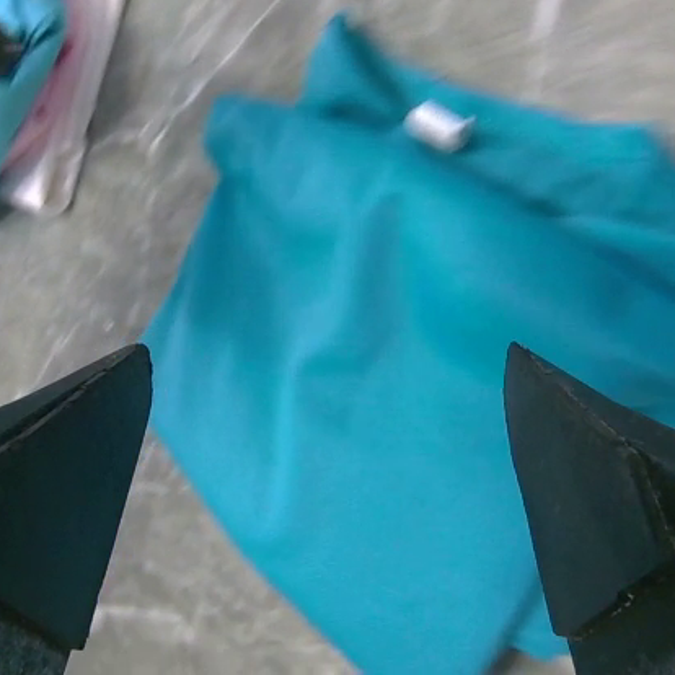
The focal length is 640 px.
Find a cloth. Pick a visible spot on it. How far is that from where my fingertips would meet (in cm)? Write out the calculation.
Where the fingertips would meet: at (324, 360), depth ≈ 14.9 cm
Cloth: at (364, 274), depth ≈ 24.9 cm
Forward = object depth − fingertip depth = 24.9 − 14.9 = 10.0 cm
Right of the fingertips ≈ 1.2 cm
Down from the fingertips ≈ -2.1 cm
Total distance = √(forward² + right² + down²) = √(10.0² + 1.2² + (-2.1)²) = 10.3 cm
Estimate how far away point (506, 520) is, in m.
0.214
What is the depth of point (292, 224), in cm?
28.1
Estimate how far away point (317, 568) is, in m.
0.254
